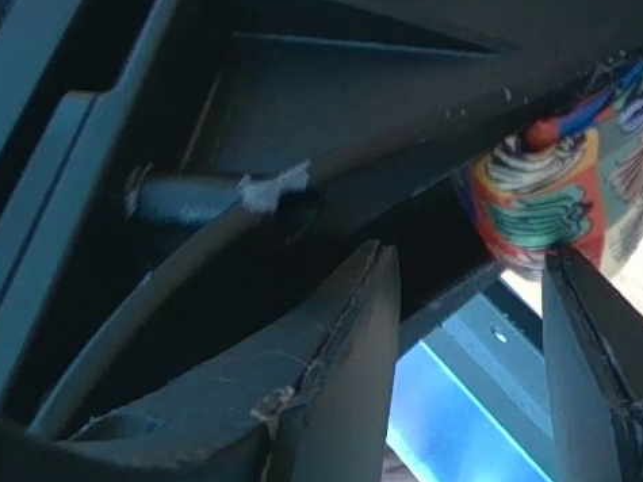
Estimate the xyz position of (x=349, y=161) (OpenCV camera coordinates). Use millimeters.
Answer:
(4, -11, 118)

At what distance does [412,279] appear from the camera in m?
0.159

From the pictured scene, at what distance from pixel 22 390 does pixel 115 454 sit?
60 mm

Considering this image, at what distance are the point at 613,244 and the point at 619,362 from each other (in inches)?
2.76

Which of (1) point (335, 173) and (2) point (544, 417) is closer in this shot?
(1) point (335, 173)

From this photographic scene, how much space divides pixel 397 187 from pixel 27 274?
49 mm

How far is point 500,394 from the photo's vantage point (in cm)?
41.1

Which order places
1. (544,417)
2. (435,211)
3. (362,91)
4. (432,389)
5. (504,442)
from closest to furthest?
(362,91) < (435,211) < (544,417) < (504,442) < (432,389)

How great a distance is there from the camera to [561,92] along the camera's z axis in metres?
0.129

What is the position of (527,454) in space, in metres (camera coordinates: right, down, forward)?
(0.104, 0.107, 0.439)

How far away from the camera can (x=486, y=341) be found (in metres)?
0.384

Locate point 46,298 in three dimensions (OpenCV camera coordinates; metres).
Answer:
(-0.030, 0.006, 0.104)

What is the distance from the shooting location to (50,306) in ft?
0.344

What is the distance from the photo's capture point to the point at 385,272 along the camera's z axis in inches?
5.00

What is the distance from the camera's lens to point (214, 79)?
0.137 m

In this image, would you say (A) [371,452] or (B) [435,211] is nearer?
(A) [371,452]

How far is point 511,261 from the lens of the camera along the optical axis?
0.513 ft

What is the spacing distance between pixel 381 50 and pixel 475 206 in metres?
0.035

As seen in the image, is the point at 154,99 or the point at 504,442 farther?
the point at 504,442

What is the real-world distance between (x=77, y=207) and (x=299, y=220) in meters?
0.027

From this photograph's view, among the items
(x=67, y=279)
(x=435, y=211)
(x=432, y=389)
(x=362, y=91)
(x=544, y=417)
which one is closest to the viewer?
(x=67, y=279)

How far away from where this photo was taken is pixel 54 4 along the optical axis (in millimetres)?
135

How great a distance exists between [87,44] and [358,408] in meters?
0.071
